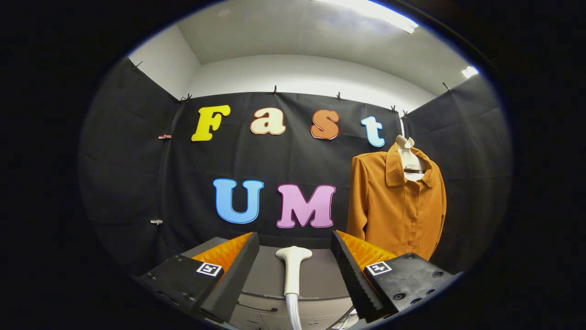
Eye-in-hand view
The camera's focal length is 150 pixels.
(1) What distance separates the grey table at [320, 275] from the camera?
Solution: 12.9 inches.
(2) Please estimate how far the orange button-up shirt at [397, 201] lies from the white garment steamer at [292, 270].
Solution: 15.0 inches.
(3) Which is the closer of the two, the orange button-up shirt at [397, 201] or the white garment steamer at [292, 270]?
Solution: The white garment steamer.
(4) How far is the spot at pixel [353, 145] from me, looking through this camera?
Solution: 39.2 inches.
(5) Estimate how far from the lens the spot at pixel [217, 85] is.
Solution: 40.1 inches.
(6) Quick one: the spot at pixel [398, 96] or the spot at pixel [377, 167], which is farther out from the camera?
Solution: The spot at pixel [398, 96].
(7) For this image, determine the depth of the spot at pixel [218, 214].
Solution: 32.7 inches.
